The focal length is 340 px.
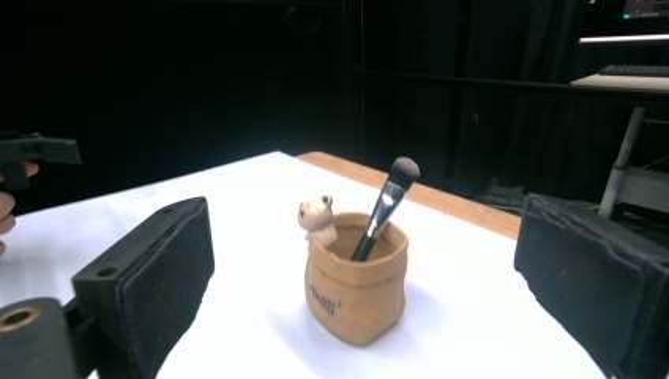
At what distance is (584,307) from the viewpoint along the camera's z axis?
0.235 ft

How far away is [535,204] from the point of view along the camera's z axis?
0.085 m

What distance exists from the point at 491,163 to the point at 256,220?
1819mm

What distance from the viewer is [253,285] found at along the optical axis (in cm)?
33.4

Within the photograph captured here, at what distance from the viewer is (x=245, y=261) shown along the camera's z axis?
36.8 centimetres

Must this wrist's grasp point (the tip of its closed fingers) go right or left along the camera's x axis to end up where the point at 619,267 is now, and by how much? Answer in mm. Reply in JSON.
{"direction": "right", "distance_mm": 44}

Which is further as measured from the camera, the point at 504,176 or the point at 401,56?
the point at 504,176

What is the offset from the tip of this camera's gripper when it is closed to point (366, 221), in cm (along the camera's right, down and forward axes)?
(1.9, 2.2, 18.3)

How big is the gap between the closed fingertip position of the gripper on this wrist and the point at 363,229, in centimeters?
18.9

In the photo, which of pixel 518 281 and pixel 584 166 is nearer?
pixel 518 281

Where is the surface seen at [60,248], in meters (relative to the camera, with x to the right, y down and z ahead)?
(-0.317, 0.069, 0.394)

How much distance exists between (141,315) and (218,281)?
0.295 m

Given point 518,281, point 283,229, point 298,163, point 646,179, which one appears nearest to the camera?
point 518,281

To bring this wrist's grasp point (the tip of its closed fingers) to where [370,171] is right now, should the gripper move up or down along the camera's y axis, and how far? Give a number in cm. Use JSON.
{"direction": "up", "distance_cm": 3.9}

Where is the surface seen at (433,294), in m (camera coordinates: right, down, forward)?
(0.092, 0.098, 0.317)

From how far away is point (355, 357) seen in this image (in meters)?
0.255

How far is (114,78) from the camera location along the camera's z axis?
85.6cm

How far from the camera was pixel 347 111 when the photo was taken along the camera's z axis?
1.485 m

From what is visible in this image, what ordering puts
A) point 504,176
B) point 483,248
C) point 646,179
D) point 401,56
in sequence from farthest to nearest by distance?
point 504,176 → point 401,56 → point 646,179 → point 483,248

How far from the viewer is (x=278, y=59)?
3.921ft

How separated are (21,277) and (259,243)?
0.238 m

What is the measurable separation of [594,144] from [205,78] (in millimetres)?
1829

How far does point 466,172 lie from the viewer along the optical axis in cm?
171.1

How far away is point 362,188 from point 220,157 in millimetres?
728

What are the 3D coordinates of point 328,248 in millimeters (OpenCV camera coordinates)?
(-4, 52, 301)

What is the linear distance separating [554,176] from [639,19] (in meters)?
0.871

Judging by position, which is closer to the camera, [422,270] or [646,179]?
[422,270]
